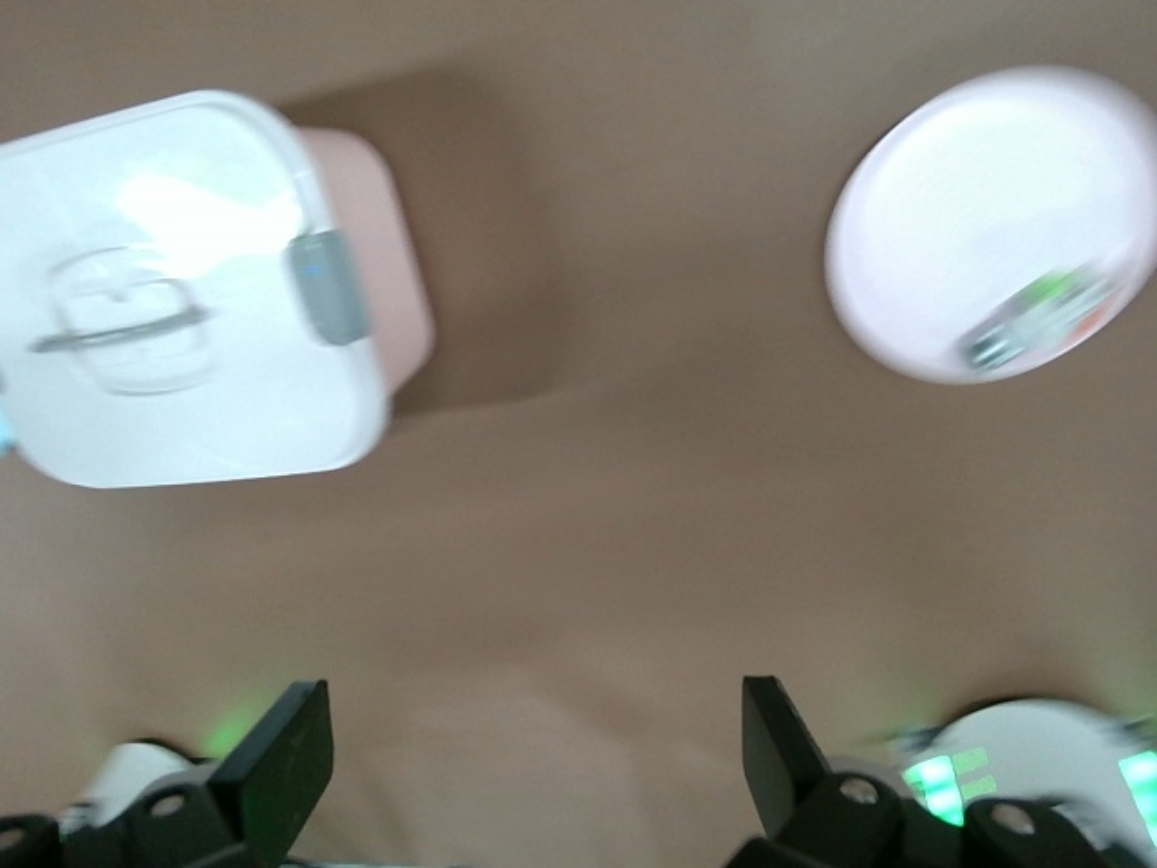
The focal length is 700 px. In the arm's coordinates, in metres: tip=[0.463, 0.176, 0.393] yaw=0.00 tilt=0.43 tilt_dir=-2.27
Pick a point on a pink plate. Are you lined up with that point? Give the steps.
Pink plate: pixel (940, 199)
Going straight down, the gripper lands at: (714, 296)
Gap right in the picture ≈ 0.138 m
Gap up in the picture ≈ 0.072 m
Picture right, in the arm's axes = (cos(yaw), sin(yaw)) = (cos(0.00), sin(0.00)) = (1.000, 0.000)
Picture up, in the arm's axes = (-sin(yaw), cos(yaw)) = (0.000, 1.000)
Move = gap right × picture right + gap up × picture up = 0.138 × (1.000, 0.000) + 0.072 × (0.000, 1.000) = (0.138, 0.072) m
Goal = tip + move = (0.463, 0.176) + (0.138, 0.072) = (0.601, 0.248) m
Length of the move = √(0.138² + 0.072²) = 0.156 m
Lined up (within 0.02 m)? 0.156 ≥ 0.02, so no
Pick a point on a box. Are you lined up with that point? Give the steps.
Box: pixel (172, 290)
Going straight down, the gripper lands at: (714, 296)
Gap right in the picture ≈ -0.331 m
Gap up in the picture ≈ 0.022 m
Picture right, in the arm's axes = (cos(yaw), sin(yaw)) = (cos(0.00), sin(0.00)) = (1.000, 0.000)
Picture up, in the arm's axes = (-sin(yaw), cos(yaw)) = (0.000, 1.000)
Move = gap right × picture right + gap up × picture up = -0.331 × (1.000, 0.000) + 0.022 × (0.000, 1.000) = (-0.331, 0.022) m
Goal = tip + move = (0.463, 0.176) + (-0.331, 0.022) = (0.132, 0.198) m
Length of the move = √((-0.331)² + 0.022²) = 0.332 m
Lined up (within 0.02 m)? 0.332 ≥ 0.02, so no
